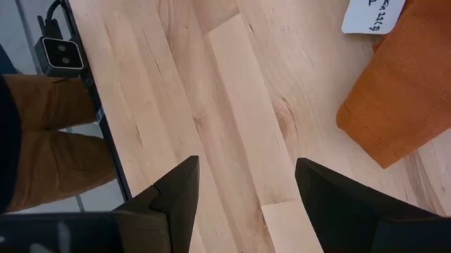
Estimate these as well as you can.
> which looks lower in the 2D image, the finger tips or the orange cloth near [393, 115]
the finger tips
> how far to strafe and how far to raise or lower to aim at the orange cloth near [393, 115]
104 mm to the right and 10 mm up
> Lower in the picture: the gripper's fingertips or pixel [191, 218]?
pixel [191, 218]
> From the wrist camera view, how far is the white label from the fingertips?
148 mm
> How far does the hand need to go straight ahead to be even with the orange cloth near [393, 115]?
50 mm
